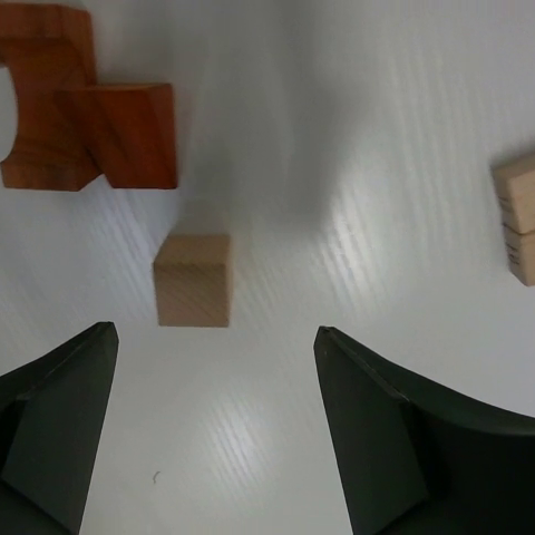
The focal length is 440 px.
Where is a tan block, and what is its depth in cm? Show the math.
Location: (193, 264)
Opposite edges: (192, 235), (192, 326)
Span in pixels = 326 - 235 = 91 px
Real span ≈ 3.8 cm
Depth = focal length * real span / span in pixels = 440 * 3.8 / 91 = 18.4 cm
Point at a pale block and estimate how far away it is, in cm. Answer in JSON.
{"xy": [532, 184], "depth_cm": 15.9}
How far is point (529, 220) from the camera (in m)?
0.165
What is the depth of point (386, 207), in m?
0.180
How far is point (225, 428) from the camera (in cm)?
24.2
